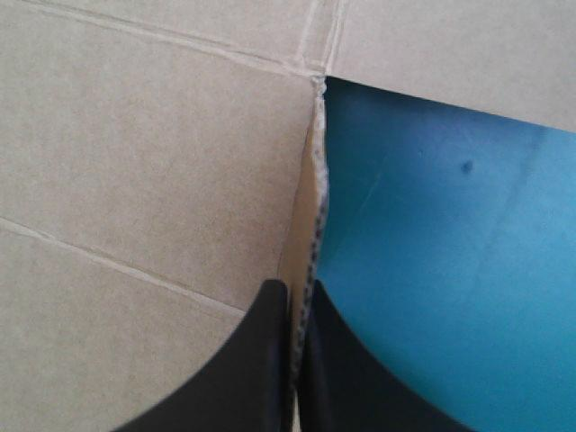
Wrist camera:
The estimated depth of pixel x=329, y=350 from the camera is 8.4 centimeters.
The vector from pixel x=329, y=350 to pixel x=269, y=60 has a length of 13.5 centimeters.
In this image, the depth of pixel x=269, y=60 is roughly 18.7 centimeters.
